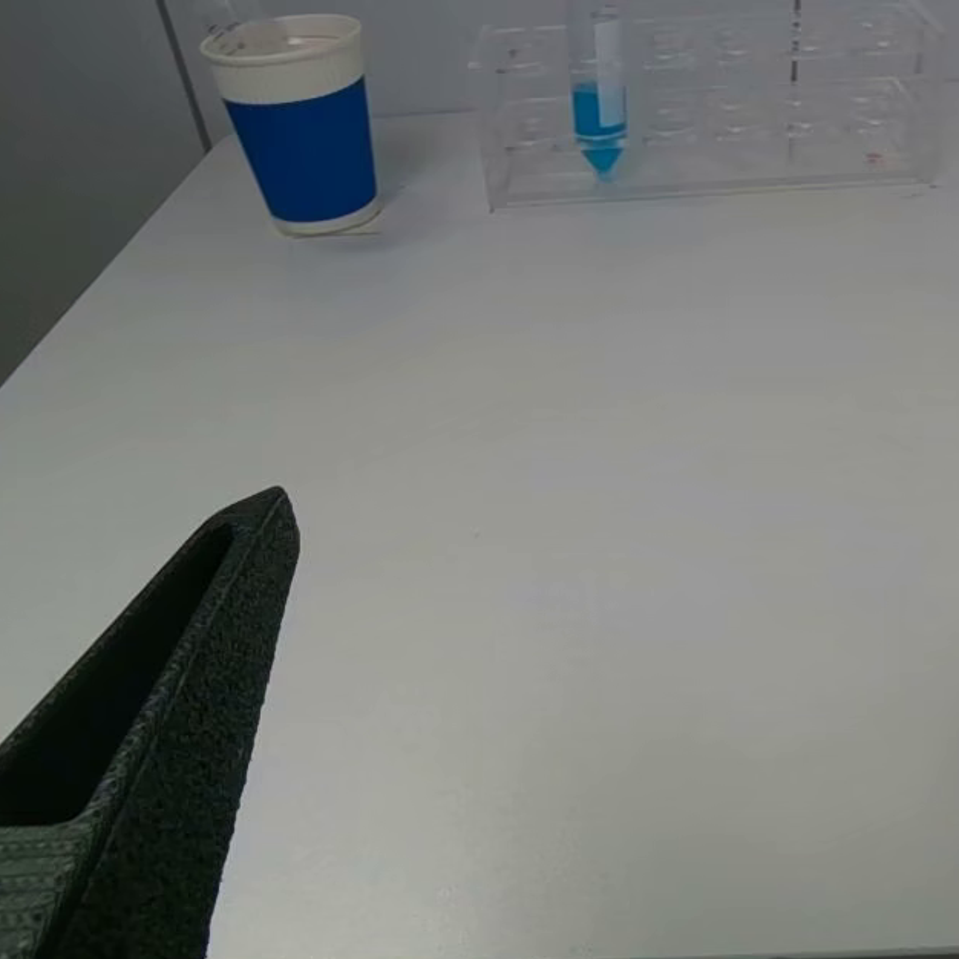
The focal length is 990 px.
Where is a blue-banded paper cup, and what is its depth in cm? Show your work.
Location: (285, 63)
Edges: (236, 132), (368, 118)
Apparent size = sqrt((368 - 236)^2 + (132 - 118)^2) = 133 px
Actual size ≈ 6.5 cm
Depth = focal length * actual size / apparent size = 990 * 6.5 / 133 = 48.4 cm
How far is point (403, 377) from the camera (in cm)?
40.4
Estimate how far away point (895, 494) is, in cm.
32.6
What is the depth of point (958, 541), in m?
0.306
